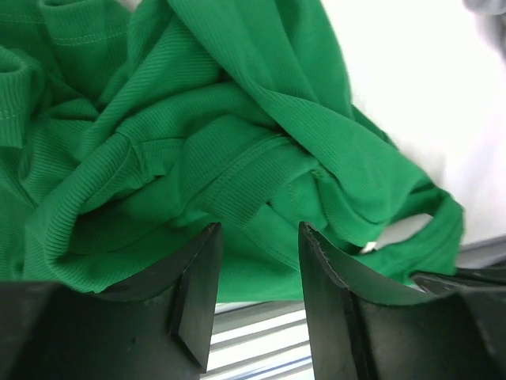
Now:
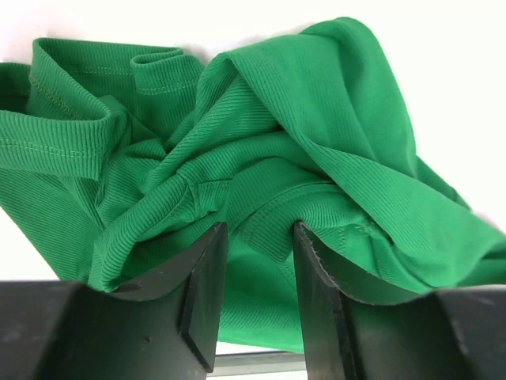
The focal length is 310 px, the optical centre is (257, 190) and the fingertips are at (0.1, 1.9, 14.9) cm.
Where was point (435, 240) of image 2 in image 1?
[374, 179]
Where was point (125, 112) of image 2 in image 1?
[41, 67]
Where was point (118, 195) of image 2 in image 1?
[47, 165]
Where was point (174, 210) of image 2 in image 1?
[118, 172]
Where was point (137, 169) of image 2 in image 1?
[67, 132]
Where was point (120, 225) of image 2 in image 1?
[58, 197]
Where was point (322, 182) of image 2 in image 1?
[277, 135]
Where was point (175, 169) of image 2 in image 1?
[113, 128]
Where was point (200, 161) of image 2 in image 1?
[141, 116]
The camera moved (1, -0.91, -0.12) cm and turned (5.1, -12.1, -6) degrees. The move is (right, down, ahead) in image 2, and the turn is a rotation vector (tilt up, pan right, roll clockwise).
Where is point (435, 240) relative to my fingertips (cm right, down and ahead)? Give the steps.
Same point in image 1: (374, 179)
Lens distortion: small
With the camera's turn undone = (374, 179) rotated by (-5.1, 12.1, 6) degrees = (456, 224)
Parallax in x = 456 - 435 = 21 px
Pixels from centre = 456 - 257 = 199 px
Depth = (focal length × move right - pixels from centre × move ahead) / parallax = (310 × 1 - 199 × (-0.12)) / 21 = (310 - (-23.88)) / 21 = 333.88 / 21 = 15.9 cm
Right of the camera ≈ 9.3 cm
Down from the camera ≈ 2.6 cm
From the fingertips = (right, down, depth) - fingertips = (9.3, 2.6, 15.9) - (0.1, 1.9, 14.9) = (9.2, 0.7, 1.0) cm
Between the fingers? no
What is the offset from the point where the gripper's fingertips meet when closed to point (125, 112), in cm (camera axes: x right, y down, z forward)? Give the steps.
Same point in image 1: (41, 67)
Lens distortion: small
With the camera's turn undone = (41, 67) rotated by (-5.1, 12.1, 6) degrees = (142, 93)
Parallax in y = 93 - 112 = -19 px
Pixels from centre = 93 - 190 = -97 px
Depth = (focal length × move down - pixels from centre × move ahead) / parallax = (310 × (-0.91) - (-97) × (-0.12)) / (-19) = (-282.1 - 11.64) / (-19) = -293.74 / (-19) = 15.5 cm
Right of the camera = (x - centre x) × depth / focal length = (125 - 257) × 15.5 / 310 = -6.6 cm
Down from the camera = (y - centre y) × depth / focal length = (112 - 190) × 15.5 / 310 = -3.9 cm
From the fingertips = (right, down, depth) - fingertips = (-6.6, -3.9, 15.5) - (0.1, 1.9, 14.9) = (-6.7, -5.8, 0.6) cm
Between the fingers? no
